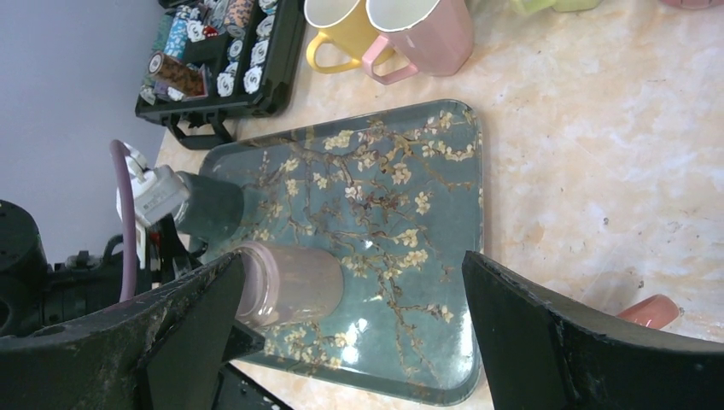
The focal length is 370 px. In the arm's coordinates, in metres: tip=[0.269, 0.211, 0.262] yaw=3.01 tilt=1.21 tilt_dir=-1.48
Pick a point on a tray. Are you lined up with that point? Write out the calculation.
Tray: at (363, 190)
Spot straight below the gripper: (487, 290)
Offset right in the picture ≈ -0.132 m
Offset up in the picture ≈ 0.121 m
Picture right, in the arm's axes = (cos(yaw), sin(yaw)) = (cos(3.01), sin(3.01)) = (-0.991, 0.131)
Picture up, in the arm's axes = (-sin(yaw), cos(yaw)) = (-0.131, -0.991)
Move = offset right × picture right + offset up × picture up = -0.132 × (-0.991, 0.131) + 0.121 × (-0.131, -0.991) = (0.115, -0.137) m
New position = tip + move = (0.269, 0.211) + (0.115, -0.137) = (0.384, 0.074) m
Length of the move = √(0.115² + (-0.137)²) = 0.179 m
Lined up (within 0.02 m)? 0.179 ≥ 0.02, so no
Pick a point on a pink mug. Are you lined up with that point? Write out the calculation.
Pink mug: at (423, 26)
Spot straight below the gripper: (487, 290)
Offset right in the picture ≈ -0.009 m
Offset up in the picture ≈ 0.221 m
Picture right, in the arm's axes = (cos(yaw), sin(yaw)) = (cos(3.01), sin(3.01)) = (-0.991, 0.131)
Picture up, in the arm's axes = (-sin(yaw), cos(yaw)) = (-0.131, -0.991)
Move = offset right × picture right + offset up × picture up = -0.009 × (-0.991, 0.131) + 0.221 × (-0.131, -0.991) = (-0.020, -0.220) m
New position = tip + move = (0.269, 0.211) + (-0.020, -0.220) = (0.249, -0.009) m
Length of the move = √((-0.020)² + (-0.220)²) = 0.221 m
Lined up (within 0.02 m)? 0.221 ≥ 0.02, so no
